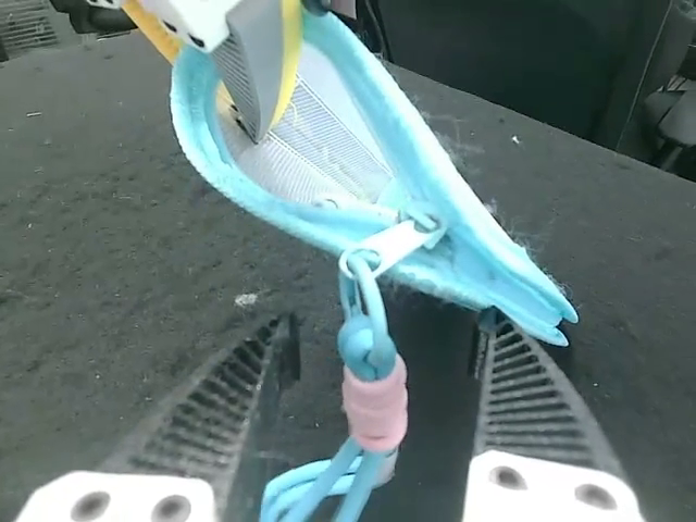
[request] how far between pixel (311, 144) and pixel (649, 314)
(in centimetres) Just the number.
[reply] 20.1
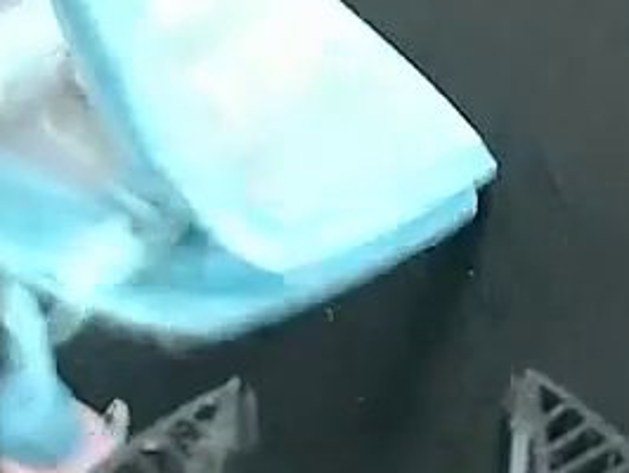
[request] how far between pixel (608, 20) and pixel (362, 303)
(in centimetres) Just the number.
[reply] 14.9
